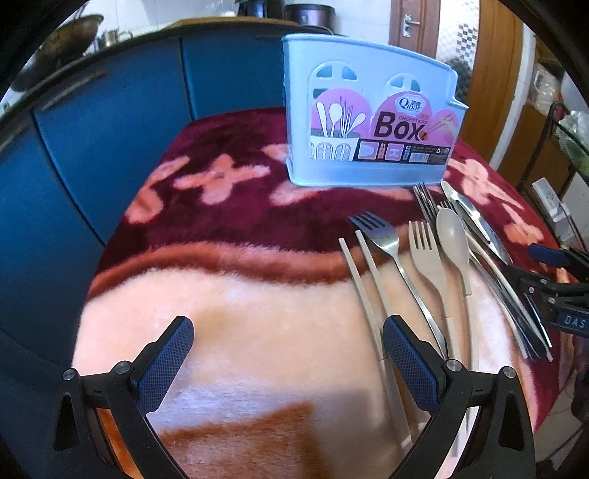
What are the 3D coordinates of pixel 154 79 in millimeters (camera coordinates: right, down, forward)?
(-314, -401, 342)

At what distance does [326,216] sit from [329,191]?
39 millimetres

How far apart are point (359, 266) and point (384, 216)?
0.060 meters

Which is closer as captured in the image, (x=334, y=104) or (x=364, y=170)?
(x=334, y=104)

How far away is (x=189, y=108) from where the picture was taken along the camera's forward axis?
483mm

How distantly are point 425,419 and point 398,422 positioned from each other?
17 millimetres

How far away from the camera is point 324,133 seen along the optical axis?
0.564 feet

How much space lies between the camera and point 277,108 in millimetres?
380

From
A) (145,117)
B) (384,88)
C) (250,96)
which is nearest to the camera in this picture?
(384,88)

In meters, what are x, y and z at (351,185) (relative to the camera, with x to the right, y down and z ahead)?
(0.061, -0.066, 0.210)

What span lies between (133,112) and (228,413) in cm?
57.0

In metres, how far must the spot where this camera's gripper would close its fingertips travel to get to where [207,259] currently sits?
0.065

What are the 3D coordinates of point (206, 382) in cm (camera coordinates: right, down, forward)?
(-4.3, 6.7, 9.8)

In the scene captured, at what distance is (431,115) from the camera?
0.501 feet

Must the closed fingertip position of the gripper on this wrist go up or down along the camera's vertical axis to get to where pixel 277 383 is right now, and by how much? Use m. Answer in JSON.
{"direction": "down", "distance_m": 0.030}

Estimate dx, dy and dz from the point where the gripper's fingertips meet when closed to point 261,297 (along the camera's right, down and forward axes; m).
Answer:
(-0.016, -0.009, -0.001)

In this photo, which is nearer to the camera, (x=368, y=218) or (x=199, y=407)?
(x=199, y=407)

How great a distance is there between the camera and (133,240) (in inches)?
6.33

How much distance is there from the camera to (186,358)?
0.346 feet

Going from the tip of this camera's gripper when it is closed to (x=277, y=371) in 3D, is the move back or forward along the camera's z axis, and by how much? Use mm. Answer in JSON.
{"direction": "back", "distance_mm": 27}

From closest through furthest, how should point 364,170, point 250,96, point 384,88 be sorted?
point 384,88 < point 364,170 < point 250,96

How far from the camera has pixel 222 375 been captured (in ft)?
0.331

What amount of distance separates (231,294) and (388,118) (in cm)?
18.5

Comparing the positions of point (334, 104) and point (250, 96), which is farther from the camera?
point (250, 96)

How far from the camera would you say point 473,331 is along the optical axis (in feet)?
0.348

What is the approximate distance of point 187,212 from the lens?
7.26 inches

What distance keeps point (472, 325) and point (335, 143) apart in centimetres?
17.9
